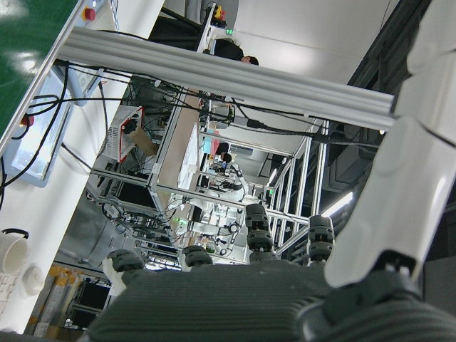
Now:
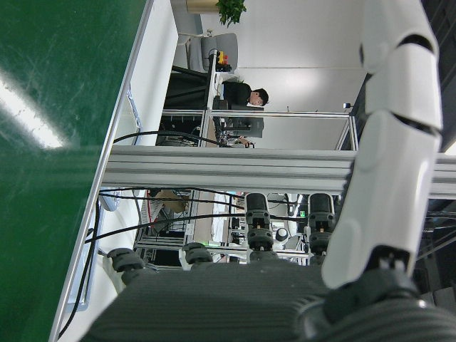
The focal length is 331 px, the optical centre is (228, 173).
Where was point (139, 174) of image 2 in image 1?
[104, 53]
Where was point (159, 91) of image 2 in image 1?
[146, 21]
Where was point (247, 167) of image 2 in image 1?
[193, 65]
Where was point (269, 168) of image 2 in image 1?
[210, 69]
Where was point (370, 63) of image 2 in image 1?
moved
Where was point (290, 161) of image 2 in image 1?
[228, 67]
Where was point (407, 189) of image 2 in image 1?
moved
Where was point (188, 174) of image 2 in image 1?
[144, 62]
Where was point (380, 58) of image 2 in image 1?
moved
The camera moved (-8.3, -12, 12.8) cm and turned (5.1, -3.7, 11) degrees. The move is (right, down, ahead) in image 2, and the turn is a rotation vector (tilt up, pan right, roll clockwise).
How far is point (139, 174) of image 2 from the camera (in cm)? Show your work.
Match in image 1: (104, 53)
Lens distortion: small
With the camera's turn undone = (104, 53) rotated by (-5.1, 3.7, -11) degrees = (114, 110)
Disparity in y = 110 - 174 = -64 px
Pixels from centre = 110 - 173 = -63 px
Depth = (focal length · move down - pixels from centre · move ahead) / disparity = (331 · (-12) - (-63) · 12.8) / (-64) = (-3972 - (-806.4)) / (-64) = -3165.6 / (-64) = 49.5 cm
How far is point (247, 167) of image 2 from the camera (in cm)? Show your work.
Match in image 1: (193, 65)
Lens distortion: small
With the camera's turn undone = (193, 65) rotated by (-5.1, 3.7, -11) degrees = (198, 103)
Disparity in y = 103 - 167 = -64 px
Pixels from centre = 103 - 173 = -70 px
Depth = (focal length · move down - pixels from centre · move ahead) / disparity = (331 · (-12) - (-70) · 12.8) / (-64) = (-3972 - (-896)) / (-64) = -3076 / (-64) = 48.1 cm
